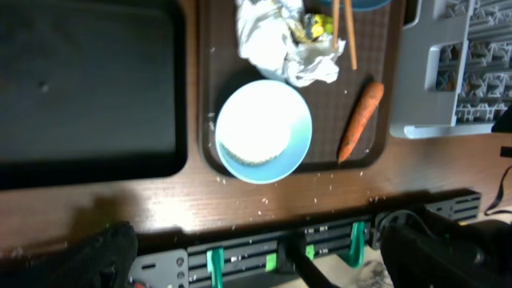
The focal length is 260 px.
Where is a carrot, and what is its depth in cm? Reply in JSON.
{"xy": [374, 90], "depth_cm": 37.4}
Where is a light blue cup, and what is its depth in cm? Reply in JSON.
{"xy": [269, 172], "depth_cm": 33.1}
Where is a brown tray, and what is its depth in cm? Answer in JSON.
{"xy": [226, 71], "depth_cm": 31.5}
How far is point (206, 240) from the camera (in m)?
0.341
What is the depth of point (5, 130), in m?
0.247
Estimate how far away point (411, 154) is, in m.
0.468
